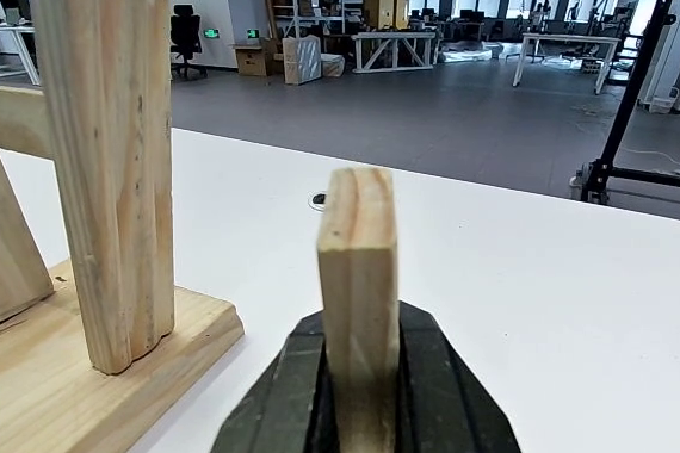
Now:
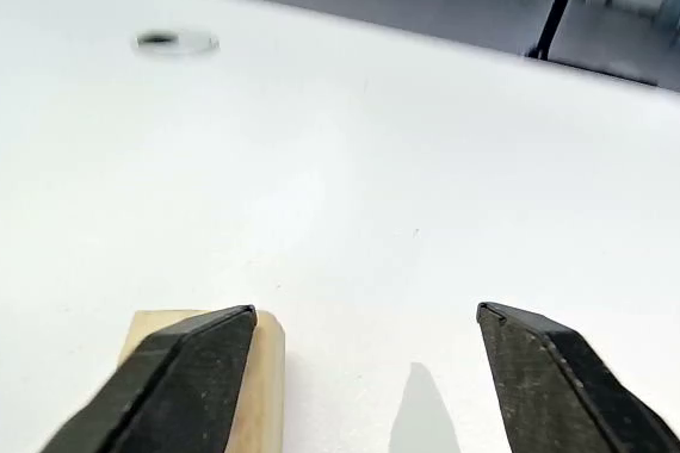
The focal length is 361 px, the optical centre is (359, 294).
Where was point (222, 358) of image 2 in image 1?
on the gripper
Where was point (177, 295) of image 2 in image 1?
hidden
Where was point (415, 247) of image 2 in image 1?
[535, 287]
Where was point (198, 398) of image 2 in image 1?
on the gripper
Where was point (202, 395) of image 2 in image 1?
on the gripper
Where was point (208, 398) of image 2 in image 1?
on the gripper
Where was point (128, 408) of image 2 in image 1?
on the gripper
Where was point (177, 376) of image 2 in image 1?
on the gripper
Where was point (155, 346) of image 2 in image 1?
on the gripper
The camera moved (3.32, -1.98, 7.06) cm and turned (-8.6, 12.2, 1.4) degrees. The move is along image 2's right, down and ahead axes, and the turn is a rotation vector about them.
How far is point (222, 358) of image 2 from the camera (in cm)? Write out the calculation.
In image 1: it moves with the camera, so can't triangulate
Depth ≈ 8.4 cm
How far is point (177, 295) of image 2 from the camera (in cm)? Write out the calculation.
In image 1: hidden, so can't triangulate
Depth ≈ 14.7 cm
